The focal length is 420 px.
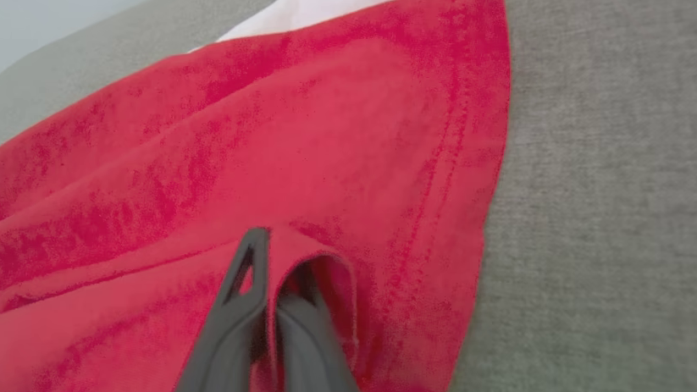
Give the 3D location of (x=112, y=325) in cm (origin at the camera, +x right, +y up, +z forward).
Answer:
(-7.8, -4.3, 12.5)

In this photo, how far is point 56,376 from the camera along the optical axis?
12.7 cm

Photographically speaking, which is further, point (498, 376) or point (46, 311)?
point (46, 311)

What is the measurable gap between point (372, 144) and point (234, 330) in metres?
0.077

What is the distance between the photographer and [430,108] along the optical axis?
0.135m

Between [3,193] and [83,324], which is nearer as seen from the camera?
[83,324]

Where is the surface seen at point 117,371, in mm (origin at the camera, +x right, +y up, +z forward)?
(-77, -59, 126)

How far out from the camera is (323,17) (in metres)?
0.158

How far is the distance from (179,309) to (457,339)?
0.082 metres

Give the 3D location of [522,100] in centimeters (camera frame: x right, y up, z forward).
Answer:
(5.1, 2.9, 13.8)

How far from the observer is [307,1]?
0.530ft

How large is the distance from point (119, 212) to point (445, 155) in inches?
4.67

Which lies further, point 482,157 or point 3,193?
point 3,193

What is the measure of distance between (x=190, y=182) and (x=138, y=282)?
0.041 metres

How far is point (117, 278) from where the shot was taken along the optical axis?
0.135 metres

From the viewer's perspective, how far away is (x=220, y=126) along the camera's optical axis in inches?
5.98

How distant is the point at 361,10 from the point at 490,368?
120 mm

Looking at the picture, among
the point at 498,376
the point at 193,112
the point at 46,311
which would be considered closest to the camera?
the point at 498,376

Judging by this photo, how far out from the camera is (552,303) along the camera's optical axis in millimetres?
110

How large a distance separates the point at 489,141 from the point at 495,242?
30 millimetres

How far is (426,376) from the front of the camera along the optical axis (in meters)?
0.107

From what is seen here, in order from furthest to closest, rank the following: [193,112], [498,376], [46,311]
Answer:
[193,112]
[46,311]
[498,376]

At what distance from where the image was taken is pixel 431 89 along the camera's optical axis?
13.8cm
